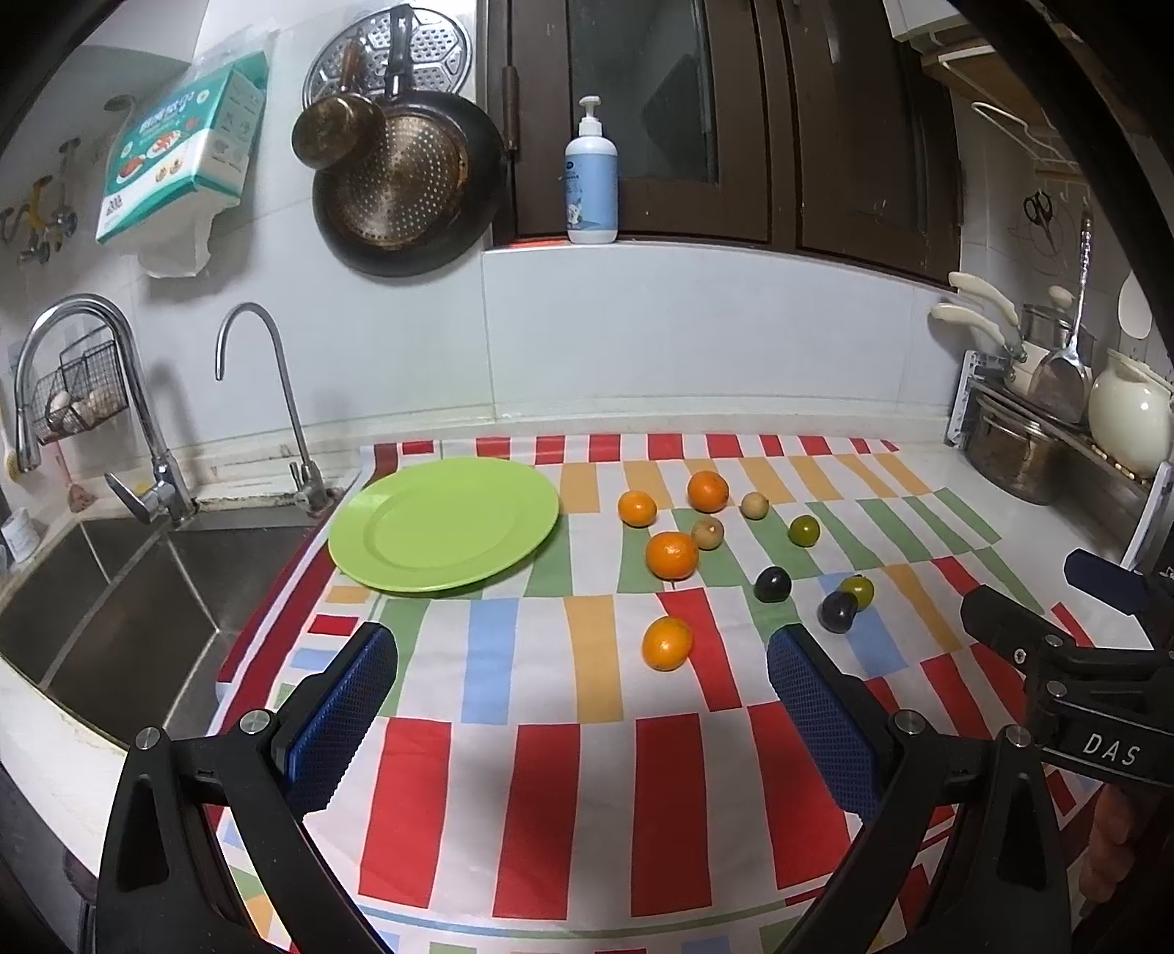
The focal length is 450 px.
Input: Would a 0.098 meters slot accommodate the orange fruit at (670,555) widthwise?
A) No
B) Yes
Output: B) Yes
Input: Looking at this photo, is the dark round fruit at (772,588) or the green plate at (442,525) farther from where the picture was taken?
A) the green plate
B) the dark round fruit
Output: A) the green plate
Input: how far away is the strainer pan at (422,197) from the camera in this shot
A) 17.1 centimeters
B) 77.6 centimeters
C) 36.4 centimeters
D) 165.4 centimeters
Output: C) 36.4 centimeters
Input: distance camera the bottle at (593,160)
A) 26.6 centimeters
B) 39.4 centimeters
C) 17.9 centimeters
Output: B) 39.4 centimeters
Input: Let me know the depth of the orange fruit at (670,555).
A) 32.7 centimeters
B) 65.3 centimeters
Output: A) 32.7 centimeters
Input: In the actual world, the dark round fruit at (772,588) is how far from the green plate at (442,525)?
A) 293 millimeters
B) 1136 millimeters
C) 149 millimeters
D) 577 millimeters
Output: A) 293 millimeters
